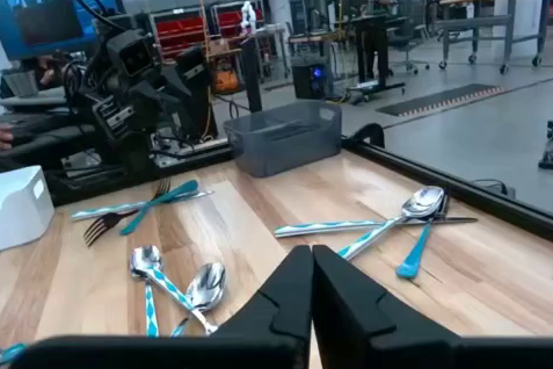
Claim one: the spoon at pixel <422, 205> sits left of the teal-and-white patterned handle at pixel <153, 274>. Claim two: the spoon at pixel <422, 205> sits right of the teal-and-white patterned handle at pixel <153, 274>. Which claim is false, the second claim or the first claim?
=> the first claim
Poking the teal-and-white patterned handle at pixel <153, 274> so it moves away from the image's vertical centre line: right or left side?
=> right
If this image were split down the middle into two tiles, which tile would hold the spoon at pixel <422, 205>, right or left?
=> right
